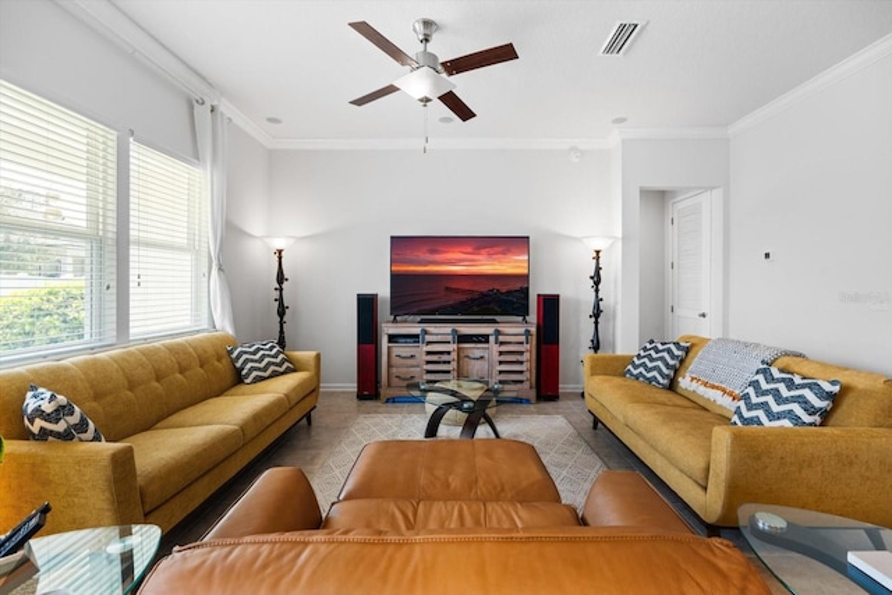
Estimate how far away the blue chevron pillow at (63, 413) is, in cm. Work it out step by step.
Endpoints: (24, 427), (98, 429)
Physical span ≈ 30.5 cm
Apparent span = √((98 − 24)² + (429 − 427)²) = 74 px
Focal length ≈ 400 px
Depth = focal length × physical span ÷ apparent span = 400 × 30.5 ÷ 74 = 164.9 cm
